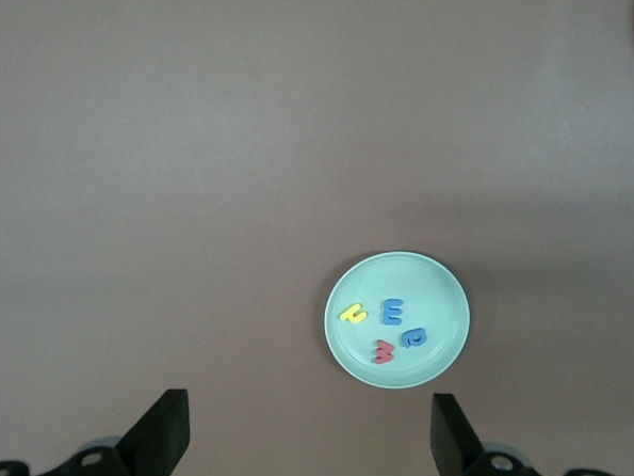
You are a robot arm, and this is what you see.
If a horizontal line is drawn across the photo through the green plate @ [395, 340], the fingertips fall below it.
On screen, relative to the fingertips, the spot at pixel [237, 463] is lower.
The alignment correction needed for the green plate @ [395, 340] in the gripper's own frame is 9.5 cm to the right and 9.6 cm down.
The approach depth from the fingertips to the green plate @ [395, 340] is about 42.5 cm.
